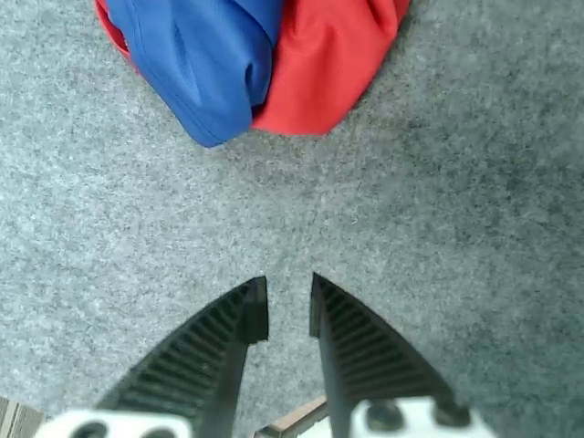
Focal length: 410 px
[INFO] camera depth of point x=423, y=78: 8.4 inches
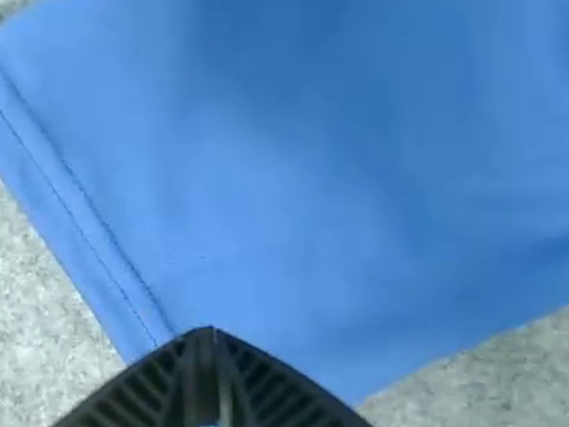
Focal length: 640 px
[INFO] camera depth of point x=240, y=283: 7.9 inches
